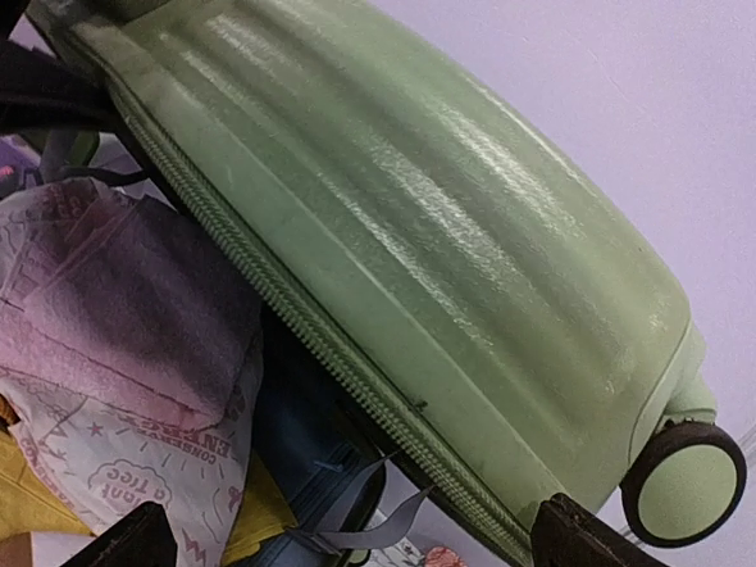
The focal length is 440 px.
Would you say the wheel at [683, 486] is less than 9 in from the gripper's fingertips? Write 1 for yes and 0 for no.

1

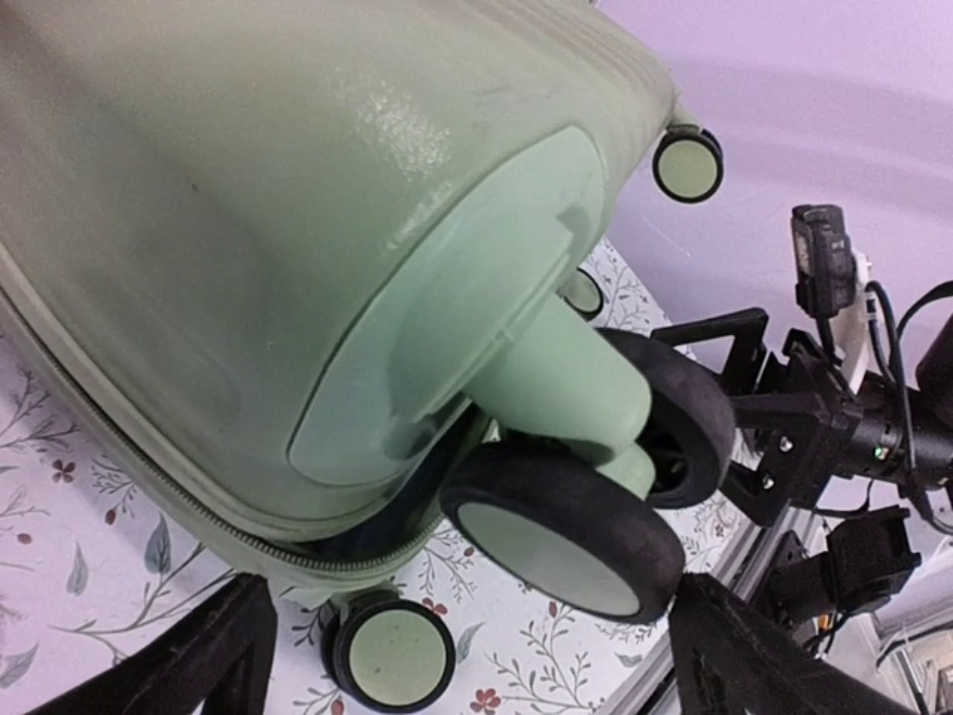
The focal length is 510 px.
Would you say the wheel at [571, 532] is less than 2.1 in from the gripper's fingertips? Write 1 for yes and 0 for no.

1

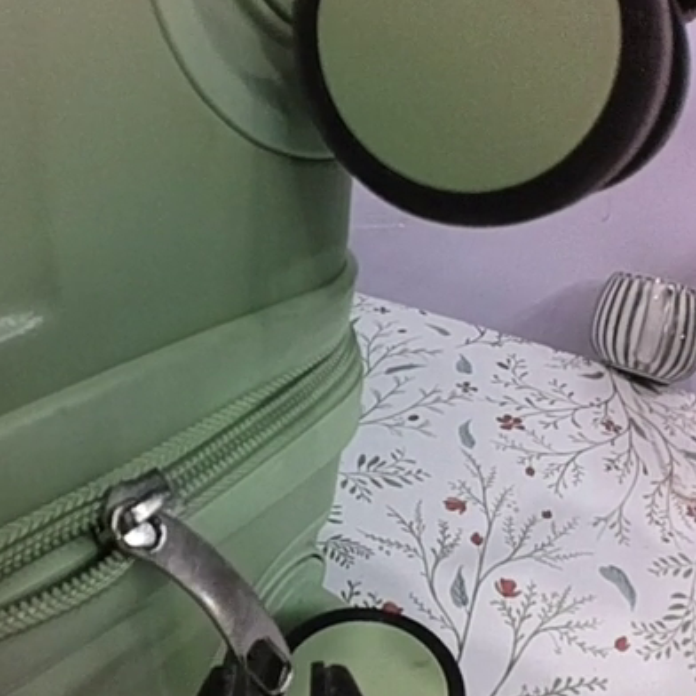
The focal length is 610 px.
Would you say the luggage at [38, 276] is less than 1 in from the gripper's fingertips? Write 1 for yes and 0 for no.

0

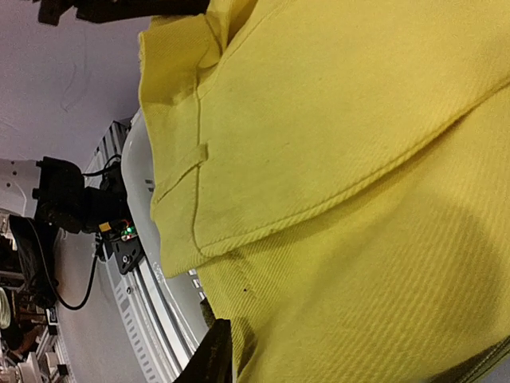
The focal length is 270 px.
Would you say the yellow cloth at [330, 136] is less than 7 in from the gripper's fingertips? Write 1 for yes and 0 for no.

1

